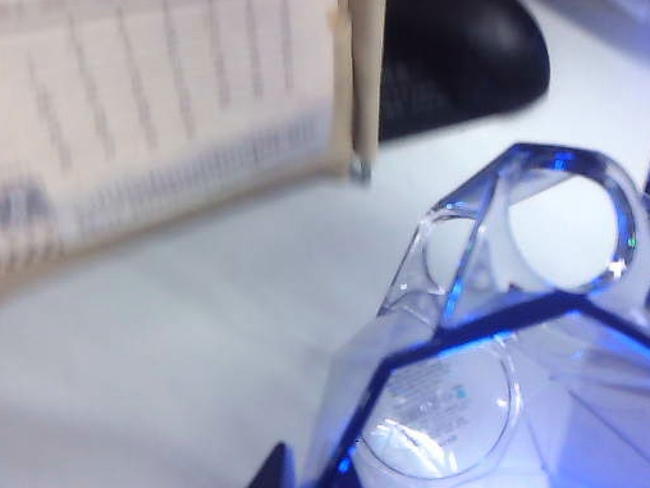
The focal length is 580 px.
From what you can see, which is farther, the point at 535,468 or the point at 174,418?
the point at 174,418

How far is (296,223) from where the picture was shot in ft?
0.890

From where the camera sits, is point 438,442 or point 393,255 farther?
point 393,255

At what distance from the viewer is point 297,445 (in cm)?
23.4

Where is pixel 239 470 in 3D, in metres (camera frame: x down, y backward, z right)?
(0.086, -0.229, -0.032)

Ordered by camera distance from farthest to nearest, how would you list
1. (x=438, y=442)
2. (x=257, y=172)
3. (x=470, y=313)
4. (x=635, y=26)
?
(x=635, y=26), (x=257, y=172), (x=470, y=313), (x=438, y=442)

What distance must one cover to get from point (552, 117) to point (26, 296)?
275 mm

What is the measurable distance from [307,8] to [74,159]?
0.095m

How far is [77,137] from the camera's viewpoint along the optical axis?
200 millimetres

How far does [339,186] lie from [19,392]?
0.156 metres

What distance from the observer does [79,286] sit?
0.810ft

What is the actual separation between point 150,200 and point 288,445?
0.110 meters

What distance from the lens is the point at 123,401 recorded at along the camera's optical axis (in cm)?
23.3

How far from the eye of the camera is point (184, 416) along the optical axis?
0.233 metres

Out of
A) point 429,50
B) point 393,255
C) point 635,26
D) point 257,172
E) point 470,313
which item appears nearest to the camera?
point 470,313

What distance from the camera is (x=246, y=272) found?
0.259m

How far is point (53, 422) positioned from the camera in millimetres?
226

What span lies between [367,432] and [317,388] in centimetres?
5.1

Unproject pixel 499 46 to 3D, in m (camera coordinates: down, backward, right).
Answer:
(-0.104, -0.298, 0.092)

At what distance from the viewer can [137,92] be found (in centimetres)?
19.8

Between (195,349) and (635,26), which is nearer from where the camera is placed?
(195,349)

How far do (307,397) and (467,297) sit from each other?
0.253 ft

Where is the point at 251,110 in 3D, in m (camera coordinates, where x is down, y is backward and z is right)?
(-0.050, -0.221, -0.028)
